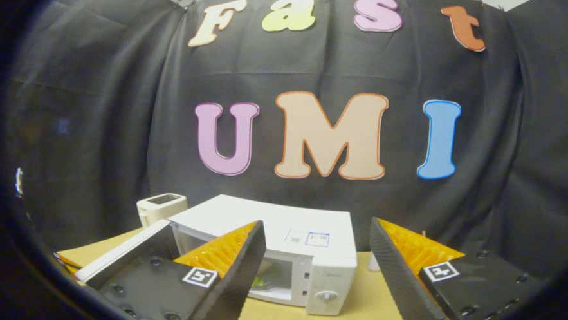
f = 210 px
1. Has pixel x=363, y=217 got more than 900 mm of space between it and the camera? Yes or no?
no
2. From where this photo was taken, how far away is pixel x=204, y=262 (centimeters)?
It's roughly 9.4 cm from the lens.
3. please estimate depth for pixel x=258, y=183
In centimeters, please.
Maybe 71.6 cm.
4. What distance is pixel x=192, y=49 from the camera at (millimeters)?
It's roughly 750 mm from the lens.
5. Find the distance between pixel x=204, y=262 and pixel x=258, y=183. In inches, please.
The distance is about 24.6 in.
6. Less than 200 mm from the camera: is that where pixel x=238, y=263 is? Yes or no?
yes
